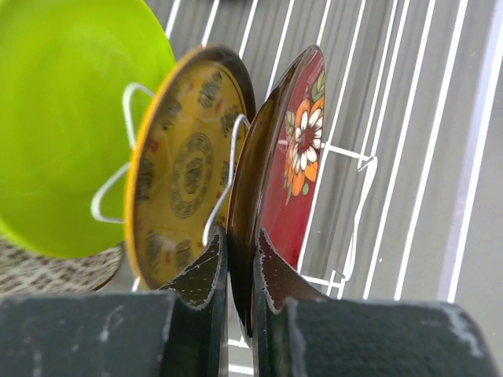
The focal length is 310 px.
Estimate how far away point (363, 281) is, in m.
0.28
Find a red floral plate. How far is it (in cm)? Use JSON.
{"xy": [259, 196], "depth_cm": 11.4}
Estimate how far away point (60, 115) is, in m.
0.14
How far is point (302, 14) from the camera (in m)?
0.28
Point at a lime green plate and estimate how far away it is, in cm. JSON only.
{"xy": [72, 54], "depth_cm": 14.2}
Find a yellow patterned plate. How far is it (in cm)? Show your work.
Pixel: (178, 170)
Edge pixels: (138, 276), (225, 48)
Span in the image = √((225 - 138)² + (276 - 48)²) = 244 px
Actual span ≈ 12.7 cm
Depth = focal length · actual span / span in the image = 310 · 12.7 / 244 = 16.1 cm
